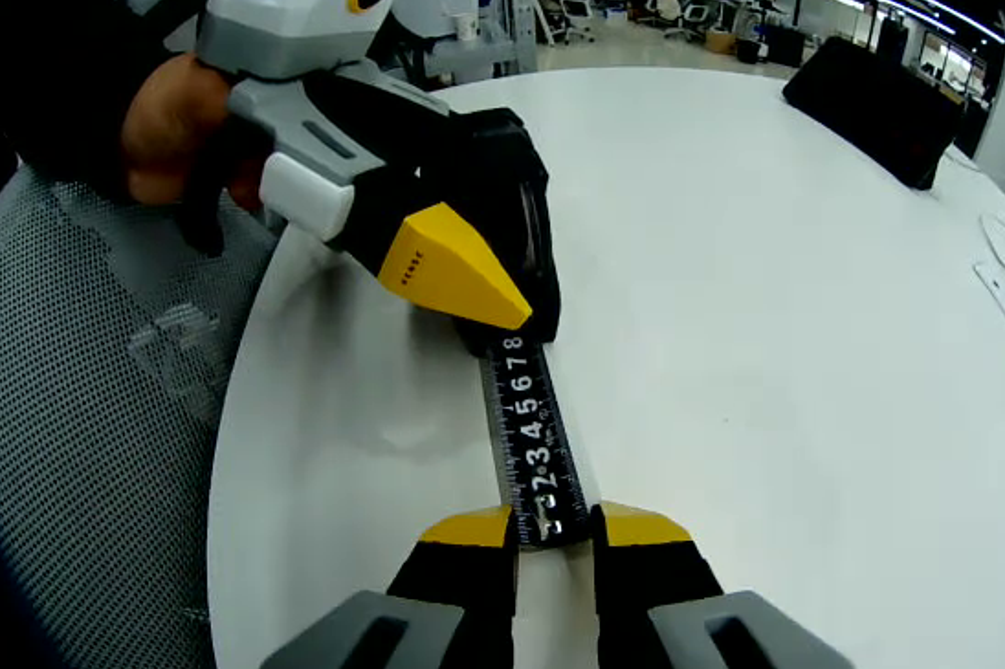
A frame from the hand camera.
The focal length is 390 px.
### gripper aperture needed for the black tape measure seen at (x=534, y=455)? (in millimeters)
24

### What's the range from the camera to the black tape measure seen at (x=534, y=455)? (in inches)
4.9

